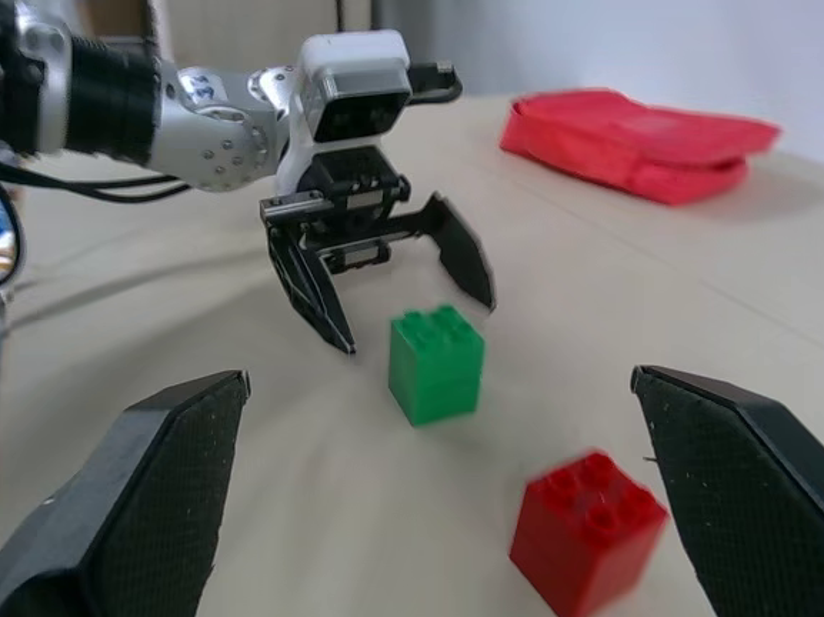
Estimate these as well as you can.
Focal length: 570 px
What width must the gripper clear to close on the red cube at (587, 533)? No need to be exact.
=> 5 centimetres.
